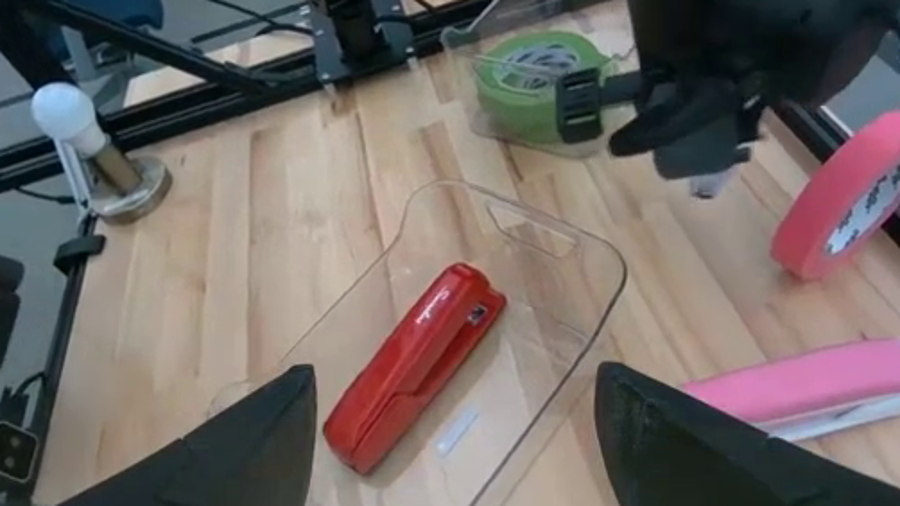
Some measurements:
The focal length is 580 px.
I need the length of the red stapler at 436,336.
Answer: 17 cm
